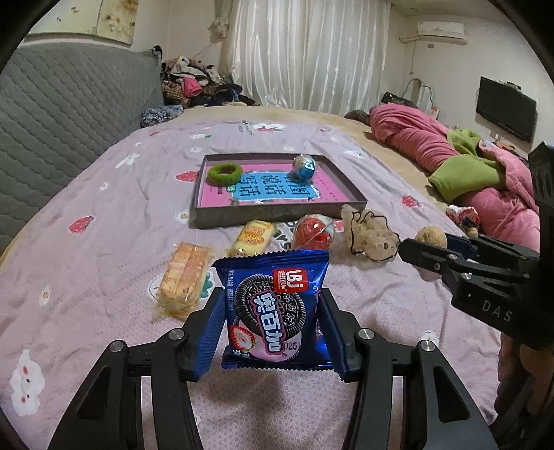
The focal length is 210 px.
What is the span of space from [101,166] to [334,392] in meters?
0.717

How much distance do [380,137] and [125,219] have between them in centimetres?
108.8

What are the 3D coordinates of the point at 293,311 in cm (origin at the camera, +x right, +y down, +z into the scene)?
(1.1, 4.0, 11.2)

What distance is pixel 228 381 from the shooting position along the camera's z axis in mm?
149

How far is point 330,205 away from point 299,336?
0.278 m

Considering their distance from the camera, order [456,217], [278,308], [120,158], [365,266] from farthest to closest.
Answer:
[120,158]
[456,217]
[365,266]
[278,308]

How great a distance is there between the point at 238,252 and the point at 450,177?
667 millimetres

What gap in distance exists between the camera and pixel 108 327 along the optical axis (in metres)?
0.161

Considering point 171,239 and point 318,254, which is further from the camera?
point 171,239

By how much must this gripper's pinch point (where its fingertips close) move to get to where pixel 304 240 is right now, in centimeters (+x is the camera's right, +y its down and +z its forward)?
(3.7, -3.1, 12.9)

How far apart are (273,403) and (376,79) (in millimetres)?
3556

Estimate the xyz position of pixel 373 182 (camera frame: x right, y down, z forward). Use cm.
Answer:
(26.0, -14.4, 50.2)

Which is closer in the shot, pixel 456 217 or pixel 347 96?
pixel 456 217

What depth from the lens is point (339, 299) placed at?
0.225 meters

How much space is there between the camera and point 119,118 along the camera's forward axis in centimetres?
72.0

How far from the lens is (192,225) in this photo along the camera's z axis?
32.2 cm

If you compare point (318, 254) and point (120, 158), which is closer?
point (318, 254)

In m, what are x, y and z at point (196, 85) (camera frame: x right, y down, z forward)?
(-0.630, -1.236, 1.337)

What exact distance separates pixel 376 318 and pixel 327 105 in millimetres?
2938

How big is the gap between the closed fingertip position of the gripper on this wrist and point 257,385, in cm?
9.3

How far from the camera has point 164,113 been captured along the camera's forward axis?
971 millimetres

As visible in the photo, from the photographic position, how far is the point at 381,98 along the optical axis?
2.442m

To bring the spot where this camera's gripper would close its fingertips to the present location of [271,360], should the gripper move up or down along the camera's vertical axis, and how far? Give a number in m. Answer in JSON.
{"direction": "down", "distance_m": 0.035}

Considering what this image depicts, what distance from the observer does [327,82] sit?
2185 millimetres

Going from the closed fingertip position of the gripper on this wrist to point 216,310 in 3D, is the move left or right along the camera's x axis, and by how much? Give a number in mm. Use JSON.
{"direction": "left", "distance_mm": 28}

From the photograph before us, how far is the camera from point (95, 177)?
15.73 inches

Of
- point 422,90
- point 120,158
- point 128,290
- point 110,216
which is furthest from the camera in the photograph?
point 422,90
